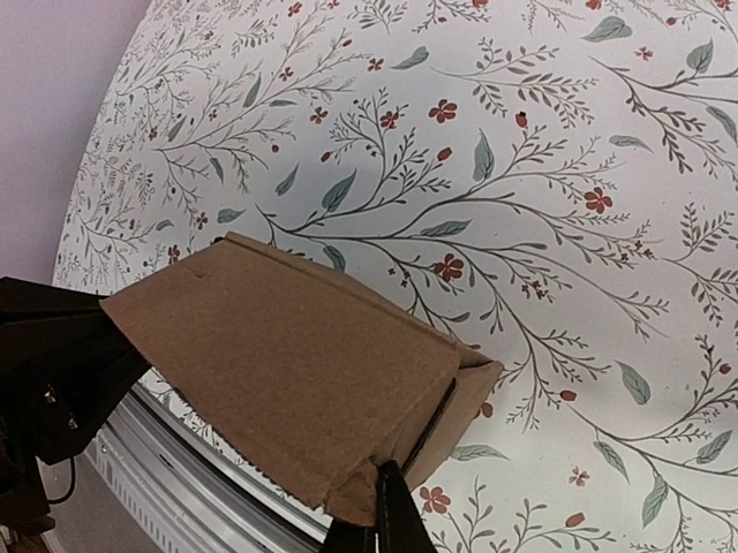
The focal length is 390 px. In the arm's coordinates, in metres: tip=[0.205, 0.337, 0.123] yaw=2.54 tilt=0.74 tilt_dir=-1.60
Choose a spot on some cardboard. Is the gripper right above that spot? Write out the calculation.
Cardboard: pixel (326, 385)
Where the gripper would land: (471, 405)
Error right in the picture ≈ -0.005 m
Error up in the picture ≈ 0.026 m
Picture right, in the arm's axes = (cos(yaw), sin(yaw)) = (cos(2.54), sin(2.54)) = (-0.824, 0.566)
Picture up, in the arm's axes = (-sin(yaw), cos(yaw)) = (-0.566, -0.824)
Move = error right × picture right + error up × picture up = -0.005 × (-0.824, 0.566) + 0.026 × (-0.566, -0.824) = (-0.011, -0.024) m
New position = tip + move = (0.205, 0.337) + (-0.011, -0.024) = (0.194, 0.313) m
Distance to move = √((-0.011)² + (-0.024)²) = 0.026 m
Lined up (within 0.02 m)? 0.026 ≥ 0.02, so no
